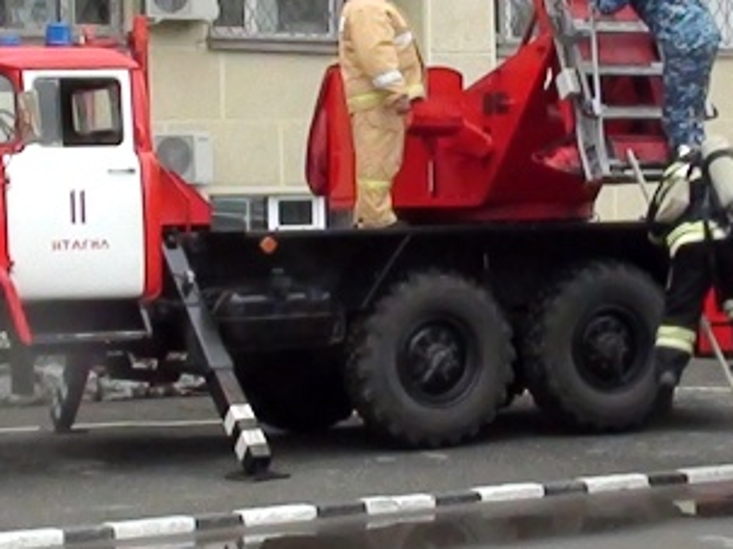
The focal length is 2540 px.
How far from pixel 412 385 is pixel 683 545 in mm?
3732

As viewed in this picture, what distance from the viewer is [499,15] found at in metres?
22.3

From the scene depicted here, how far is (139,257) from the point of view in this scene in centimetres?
1425

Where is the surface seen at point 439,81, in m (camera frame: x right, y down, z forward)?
(0.45, -1.21, 15.87)

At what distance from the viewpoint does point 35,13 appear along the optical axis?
20.4m

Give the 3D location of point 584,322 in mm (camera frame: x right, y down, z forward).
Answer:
(1319, 296, 15426)

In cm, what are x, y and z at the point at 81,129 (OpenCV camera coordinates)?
(-158, -81, 1428)

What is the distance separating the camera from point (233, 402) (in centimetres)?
1393

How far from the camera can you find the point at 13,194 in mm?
13993

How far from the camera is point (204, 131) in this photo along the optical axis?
20.8 m

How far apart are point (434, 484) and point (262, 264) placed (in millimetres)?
1872

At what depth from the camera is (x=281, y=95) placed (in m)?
21.1

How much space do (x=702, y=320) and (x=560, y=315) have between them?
1388 mm

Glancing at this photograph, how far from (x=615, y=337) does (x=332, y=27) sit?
262 inches

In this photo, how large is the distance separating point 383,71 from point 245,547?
13.3 feet

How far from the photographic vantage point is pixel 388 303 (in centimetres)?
1481

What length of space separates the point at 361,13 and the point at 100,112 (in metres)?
1.79

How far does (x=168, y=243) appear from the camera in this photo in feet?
47.5
